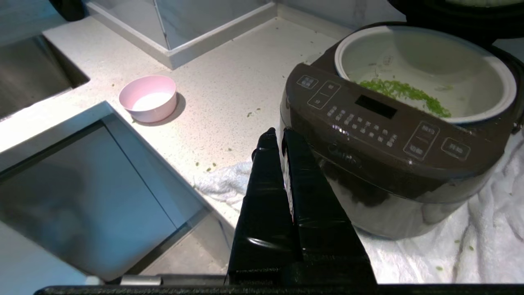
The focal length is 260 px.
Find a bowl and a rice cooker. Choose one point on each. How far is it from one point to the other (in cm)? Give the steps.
Bowl: pixel (148, 97), depth ≈ 60.1 cm
Rice cooker: pixel (408, 144), depth ≈ 24.8 cm
Difference across the image ≈ 41.6 cm
Depth difference = 60.1 - 24.8 = 35.3 cm
Straight-line distance = √(difference across the image² + depth difference²) = √(41.6² + 35.3²) = 54.6 cm
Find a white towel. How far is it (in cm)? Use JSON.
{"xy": [470, 251], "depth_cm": 35.6}
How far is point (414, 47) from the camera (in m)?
0.456
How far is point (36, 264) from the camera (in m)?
0.728
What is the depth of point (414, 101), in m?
0.474
